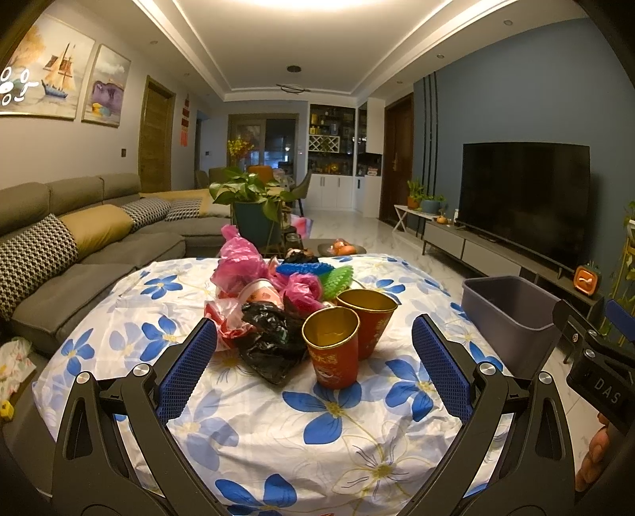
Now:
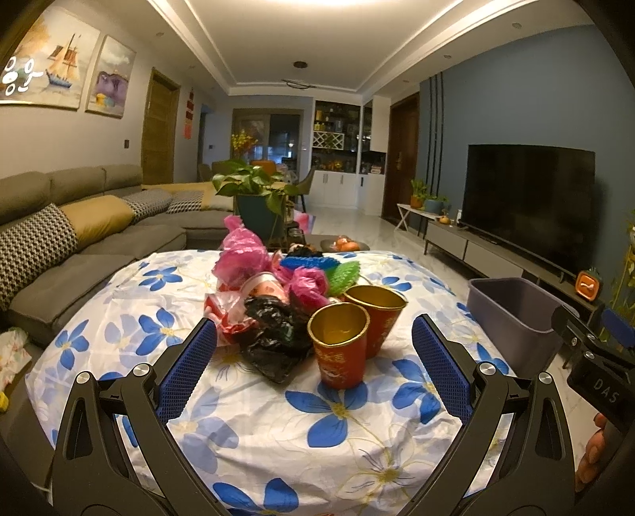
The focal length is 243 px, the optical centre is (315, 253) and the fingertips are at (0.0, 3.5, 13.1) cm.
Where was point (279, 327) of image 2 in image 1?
[275, 331]
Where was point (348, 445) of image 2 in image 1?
[343, 442]
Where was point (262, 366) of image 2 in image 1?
[260, 368]
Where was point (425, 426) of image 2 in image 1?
[418, 423]
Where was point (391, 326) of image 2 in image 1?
[383, 328]
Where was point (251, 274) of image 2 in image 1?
[248, 281]
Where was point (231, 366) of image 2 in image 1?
[231, 369]
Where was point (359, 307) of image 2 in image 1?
[351, 310]
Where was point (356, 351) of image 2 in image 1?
[349, 352]
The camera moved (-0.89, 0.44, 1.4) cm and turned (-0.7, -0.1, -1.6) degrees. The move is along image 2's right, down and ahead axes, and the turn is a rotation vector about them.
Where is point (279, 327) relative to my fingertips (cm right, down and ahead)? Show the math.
Same point in image 1: (275, 331)
Lens distortion: small
Without the rotation = (275, 331) rotated by (0.7, 0.1, 1.6) degrees = (273, 327)
Shift in x = 273 − 279 = -6 px, too small to triangulate
Depth by eye ≈ 24.4 cm
Right of the camera ≈ -3.8 cm
Down from the camera ≈ 7.8 cm
From the fingertips = (right, down, depth) − fingertips = (-3.8, 7.8, 24.4) − (0.0, 3.5, 13.1) = (-3.8, 4.3, 11.3) cm
Between the fingers? no
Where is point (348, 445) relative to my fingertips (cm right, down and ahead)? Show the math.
Same point in image 1: (343, 442)
Lens distortion: too large to triangulate
Depth by eye ≈ 17.6 cm
Right of the camera ≈ 3.2 cm
Down from the camera ≈ 18.4 cm
From the fingertips = (right, down, depth) − fingertips = (3.2, 18.4, 17.6) − (0.0, 3.5, 13.1) = (3.2, 14.9, 4.5) cm
Between the fingers? no
